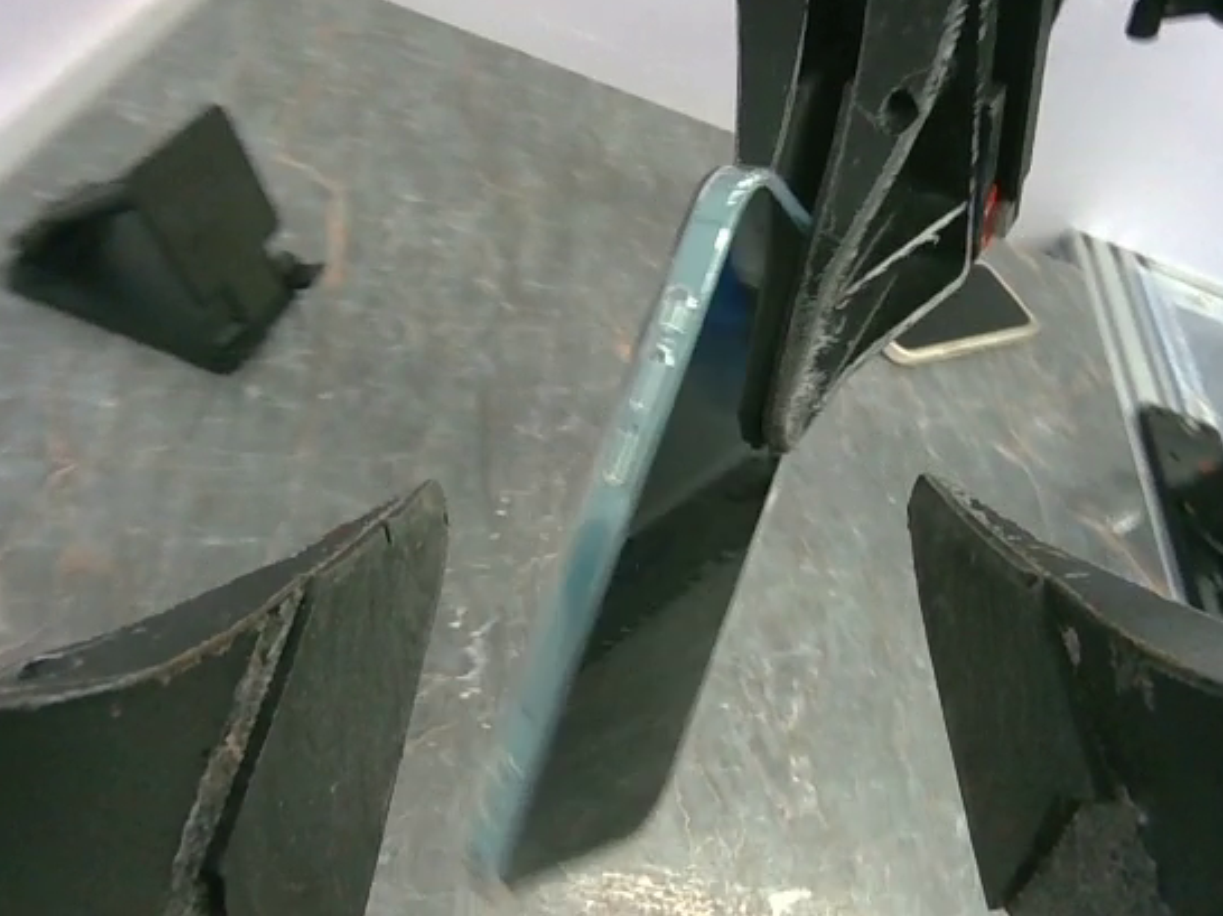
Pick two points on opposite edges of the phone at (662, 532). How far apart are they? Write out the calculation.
Actual size ≈ 14.8 cm
Edge pixels: (542, 872), (785, 188)
Apparent size = sqrt((785 - 542)^2 + (872 - 188)^2) = 726 px
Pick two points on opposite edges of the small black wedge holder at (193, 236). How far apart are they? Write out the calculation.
Actual size ≈ 9.5 cm
Edge pixels: (108, 184), (222, 372)
Apparent size = sqrt((222 - 108)^2 + (372 - 184)^2) = 220 px
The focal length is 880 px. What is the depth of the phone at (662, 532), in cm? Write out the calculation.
Depth = focal length * actual size / apparent size = 880 * 14.8 / 726 = 17.9 cm
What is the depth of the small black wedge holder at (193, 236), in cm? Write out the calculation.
Depth = focal length * actual size / apparent size = 880 * 9.5 / 220 = 38.0 cm
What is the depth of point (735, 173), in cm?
17.6
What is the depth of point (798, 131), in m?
0.206
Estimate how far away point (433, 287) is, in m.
0.499
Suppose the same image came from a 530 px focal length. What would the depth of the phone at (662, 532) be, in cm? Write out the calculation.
Depth = focal length * actual size / apparent size = 530 * 14.8 / 726 = 10.8 cm
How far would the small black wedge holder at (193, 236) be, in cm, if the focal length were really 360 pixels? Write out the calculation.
Depth = focal length * actual size / apparent size = 360 * 9.5 / 220 = 15.5 cm
